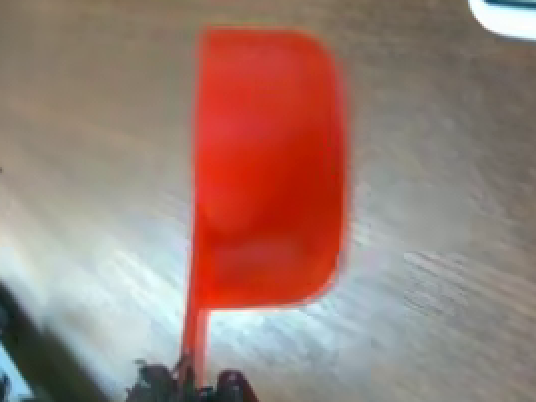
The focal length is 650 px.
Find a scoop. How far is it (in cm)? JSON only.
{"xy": [268, 163], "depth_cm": 10.9}
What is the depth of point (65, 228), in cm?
42.6
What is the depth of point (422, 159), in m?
0.21
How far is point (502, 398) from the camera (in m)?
0.18
